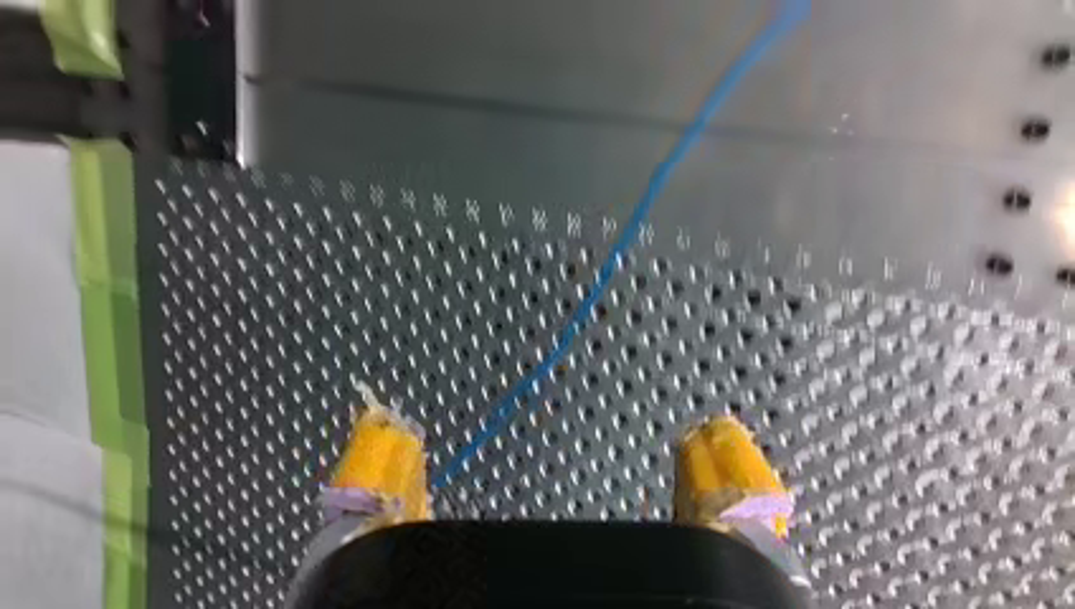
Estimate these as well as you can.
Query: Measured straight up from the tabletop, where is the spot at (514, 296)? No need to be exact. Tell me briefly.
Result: The spot at (514, 296) is 0 inches above the tabletop.
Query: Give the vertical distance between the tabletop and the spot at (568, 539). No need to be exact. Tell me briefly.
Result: The spot at (568, 539) is 13 inches above the tabletop.
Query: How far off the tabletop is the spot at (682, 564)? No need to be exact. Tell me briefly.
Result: Measured up from the tabletop, the spot at (682, 564) is at 13 inches.
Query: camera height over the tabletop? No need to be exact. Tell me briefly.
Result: The camera is 16 inches above the tabletop.
